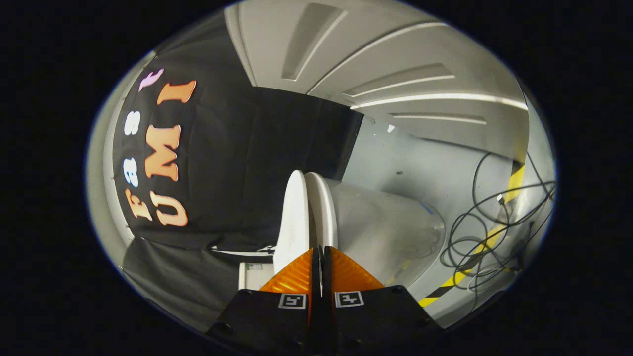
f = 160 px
Of the spot at (438, 185) and the spot at (230, 291), is the latter farther from the camera? (Y/N)
Y
Is the spot at (452, 187) out past 0.37 metres from the camera? (Y/N)
N
how far is it the spot at (448, 183) to the spot at (456, 154)
It comes to 0.067 metres.
distance from camera to the spot at (456, 154)?
Depth: 0.222 metres.
